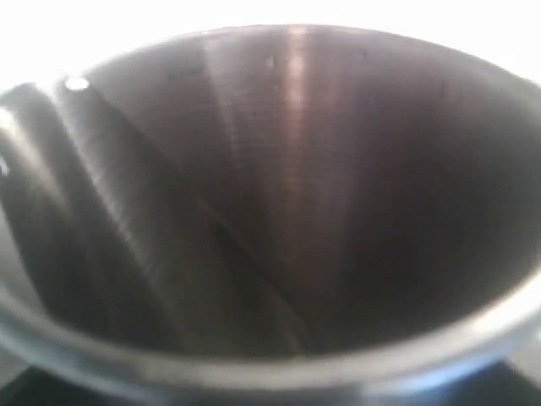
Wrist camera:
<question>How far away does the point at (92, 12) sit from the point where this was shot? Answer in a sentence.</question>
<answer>Seen from the camera, the point at (92, 12) lies at a depth of 17.1 in.</answer>
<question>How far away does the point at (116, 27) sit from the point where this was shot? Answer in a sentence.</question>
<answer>Seen from the camera, the point at (116, 27) lies at a depth of 17.9 in.</answer>
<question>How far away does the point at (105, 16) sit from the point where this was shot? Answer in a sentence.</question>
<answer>Seen from the camera, the point at (105, 16) lies at a depth of 17.6 in.</answer>
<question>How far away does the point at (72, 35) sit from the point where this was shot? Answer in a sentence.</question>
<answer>Seen from the camera, the point at (72, 35) lies at a depth of 15.4 in.</answer>
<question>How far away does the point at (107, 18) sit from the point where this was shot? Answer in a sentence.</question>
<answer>Seen from the camera, the point at (107, 18) lies at a depth of 17.8 in.</answer>
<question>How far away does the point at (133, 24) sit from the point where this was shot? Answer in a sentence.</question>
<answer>Seen from the camera, the point at (133, 24) lies at a depth of 19.1 in.</answer>
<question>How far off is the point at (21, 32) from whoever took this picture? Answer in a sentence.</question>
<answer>The z-distance from the camera to the point at (21, 32) is 13.3 in.</answer>
